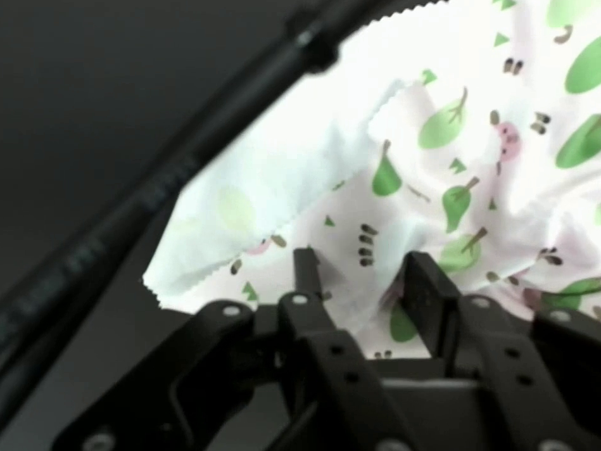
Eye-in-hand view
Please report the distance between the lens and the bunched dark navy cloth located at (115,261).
I don't see the bunched dark navy cloth anywhere in the frame.
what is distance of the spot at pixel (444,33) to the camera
Roughly 6 inches from the viewpoint.
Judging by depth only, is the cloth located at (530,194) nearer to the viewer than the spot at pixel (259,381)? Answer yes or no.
No.
